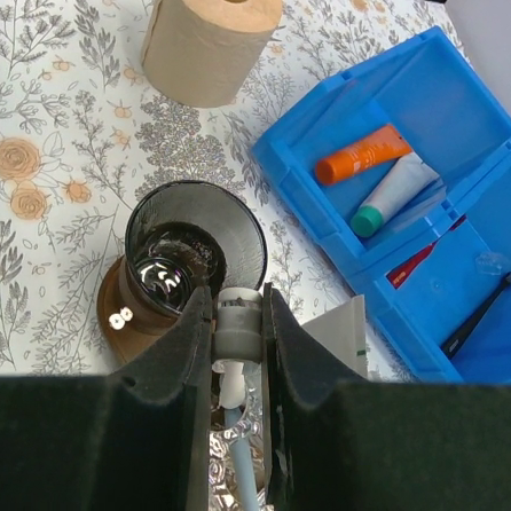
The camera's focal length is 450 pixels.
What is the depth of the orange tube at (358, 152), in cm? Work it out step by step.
Physical size ≈ 2.9 cm
Opposite edges: (354, 143), (366, 168)
Size in pixels = √((366 − 354)² + (168 − 143)²) = 28 px
Depth = focal length × physical size ÷ size in pixels = 450 × 2.9 ÷ 28 = 46.6 cm
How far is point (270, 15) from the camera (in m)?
0.387
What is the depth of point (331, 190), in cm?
47.8
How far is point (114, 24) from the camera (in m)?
0.451
